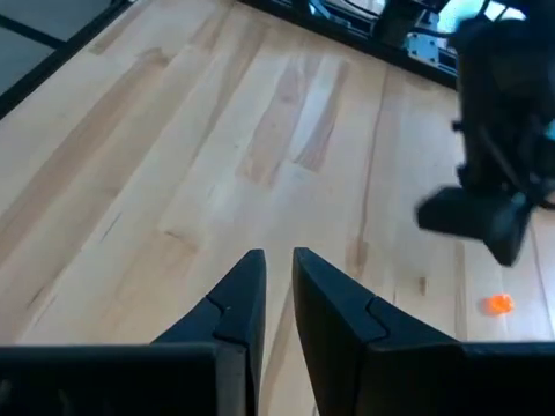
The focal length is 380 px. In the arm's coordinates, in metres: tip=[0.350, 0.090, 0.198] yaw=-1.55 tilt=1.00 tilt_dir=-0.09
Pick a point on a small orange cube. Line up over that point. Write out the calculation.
Small orange cube: pixel (500, 304)
Spot straight below the gripper: (214, 397)
Error right in the picture ~ 0.285 m
Error up in the picture ~ 0.096 m
Picture right, in the arm's axes = (cos(yaw), sin(yaw)) = (cos(-1.55), sin(-1.55)) = (0.021, -1.000)
Picture up, in the arm's axes = (-sin(yaw), cos(yaw)) = (1.000, 0.021)
Move = error right * picture right + error up * picture up = 0.285 * (0.021, -1.000) + 0.096 * (1.000, 0.021) = (0.102, -0.283) m
New position = tip + move = (0.350, 0.090) + (0.102, -0.283) = (0.452, -0.193) m
Length of the move = sqrt(0.102**2 + (-0.283)**2) = 0.301 m
Lined up to begin with (within 0.02 m)? 0.301 >= 0.02, so no
